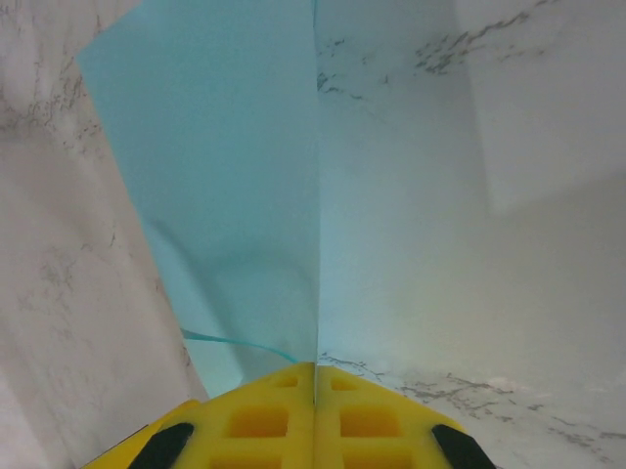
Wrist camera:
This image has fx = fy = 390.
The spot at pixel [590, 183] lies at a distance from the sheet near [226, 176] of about 4 in.
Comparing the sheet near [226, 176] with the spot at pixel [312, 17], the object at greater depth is the sheet near [226, 176].
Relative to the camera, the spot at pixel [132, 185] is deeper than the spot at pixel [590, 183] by 4 in.
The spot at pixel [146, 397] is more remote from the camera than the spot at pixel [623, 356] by 7 in.
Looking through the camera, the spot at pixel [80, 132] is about 7 in away.
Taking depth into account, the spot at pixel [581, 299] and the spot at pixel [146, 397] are 10 in apart.
